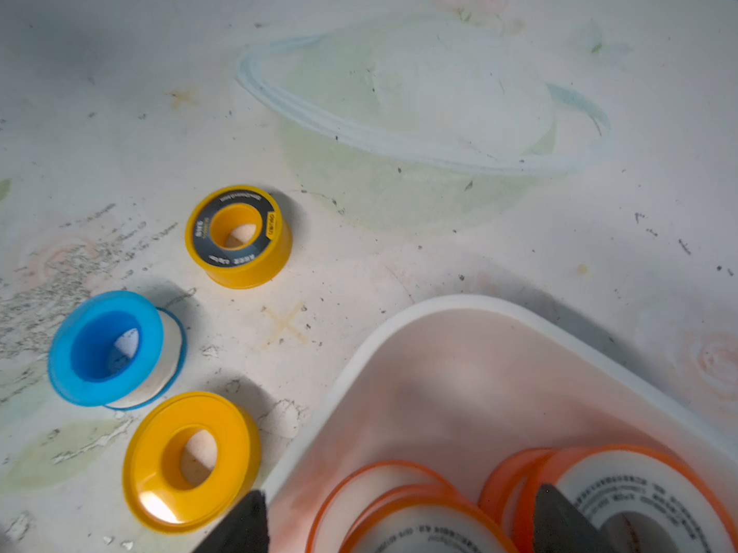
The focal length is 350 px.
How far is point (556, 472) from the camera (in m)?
0.128
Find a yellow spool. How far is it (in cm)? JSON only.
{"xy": [242, 265], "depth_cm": 18.9}
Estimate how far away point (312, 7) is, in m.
0.288
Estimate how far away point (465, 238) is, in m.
0.217
